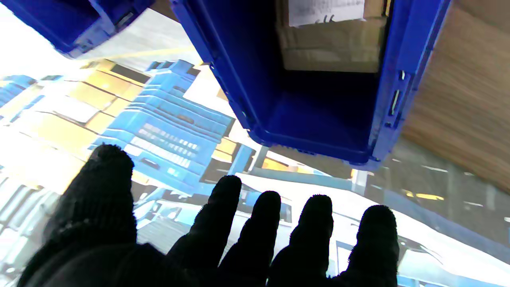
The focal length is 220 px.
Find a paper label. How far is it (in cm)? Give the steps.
Position in the image: (301, 13)
Opposite edges: (289, 13), (363, 13)
Apparent size = 363 - 289 = 74 px
Physical size ≈ 7.4 cm
Depth = focal length × physical size / apparent size = 220 × 7.4 / 74 = 22.0 cm
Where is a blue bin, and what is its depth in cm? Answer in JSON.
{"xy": [332, 114], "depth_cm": 33.1}
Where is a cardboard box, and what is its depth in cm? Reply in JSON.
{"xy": [333, 46], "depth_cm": 27.0}
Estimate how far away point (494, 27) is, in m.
0.224
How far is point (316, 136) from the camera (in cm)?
32.2
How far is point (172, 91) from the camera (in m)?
0.434
